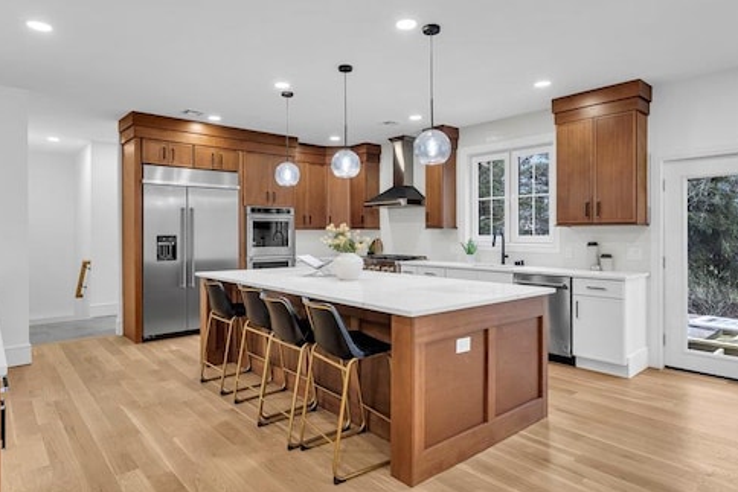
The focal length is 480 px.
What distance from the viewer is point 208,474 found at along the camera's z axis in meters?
2.58

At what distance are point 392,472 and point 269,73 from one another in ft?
10.6

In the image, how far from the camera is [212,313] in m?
4.02

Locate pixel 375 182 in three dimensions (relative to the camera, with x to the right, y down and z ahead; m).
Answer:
(0.10, -1.01, 7.38)

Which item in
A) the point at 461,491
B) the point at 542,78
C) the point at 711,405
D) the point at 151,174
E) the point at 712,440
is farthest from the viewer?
the point at 151,174

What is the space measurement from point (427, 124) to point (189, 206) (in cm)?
313

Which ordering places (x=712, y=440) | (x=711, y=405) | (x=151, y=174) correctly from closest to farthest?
(x=712, y=440)
(x=711, y=405)
(x=151, y=174)

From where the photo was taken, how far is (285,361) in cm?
392

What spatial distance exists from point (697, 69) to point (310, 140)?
186 inches

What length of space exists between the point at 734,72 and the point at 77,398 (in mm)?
5958

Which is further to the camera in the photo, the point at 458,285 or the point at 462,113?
the point at 462,113

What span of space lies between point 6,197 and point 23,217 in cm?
23

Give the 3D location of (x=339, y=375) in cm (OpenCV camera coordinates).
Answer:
(-21, 91, 340)

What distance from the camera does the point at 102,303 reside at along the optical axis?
734 centimetres

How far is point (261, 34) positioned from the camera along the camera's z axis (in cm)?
325

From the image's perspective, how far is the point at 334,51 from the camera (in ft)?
11.7

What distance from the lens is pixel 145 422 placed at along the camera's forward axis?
10.6 ft

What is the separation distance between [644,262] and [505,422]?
2549mm

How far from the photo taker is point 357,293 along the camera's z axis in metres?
2.96

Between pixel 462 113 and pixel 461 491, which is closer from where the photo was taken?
pixel 461 491

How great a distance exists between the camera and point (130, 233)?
552 centimetres

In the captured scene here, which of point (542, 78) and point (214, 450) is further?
point (542, 78)

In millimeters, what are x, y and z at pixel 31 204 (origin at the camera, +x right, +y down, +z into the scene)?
(-5229, -647, 7238)
